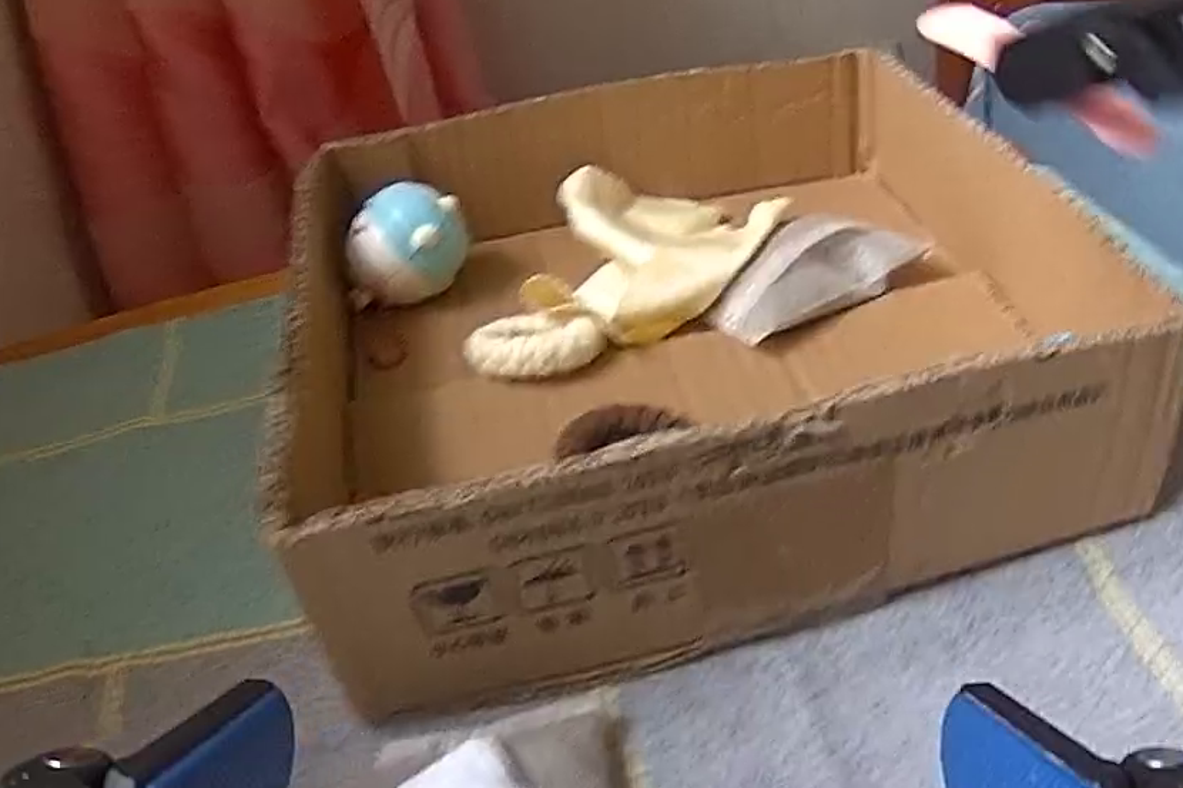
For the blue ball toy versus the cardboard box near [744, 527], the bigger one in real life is the cardboard box.
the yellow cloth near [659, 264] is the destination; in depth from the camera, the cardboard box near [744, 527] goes farther
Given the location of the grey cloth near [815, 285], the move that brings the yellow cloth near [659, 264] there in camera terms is 57 millimeters to the right, 8 millimeters down and 7 millimeters back.
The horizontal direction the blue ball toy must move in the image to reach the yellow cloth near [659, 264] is right.
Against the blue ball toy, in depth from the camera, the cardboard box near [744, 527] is closer.
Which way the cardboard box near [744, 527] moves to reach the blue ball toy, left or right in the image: left.
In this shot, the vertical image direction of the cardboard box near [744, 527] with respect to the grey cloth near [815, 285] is down.
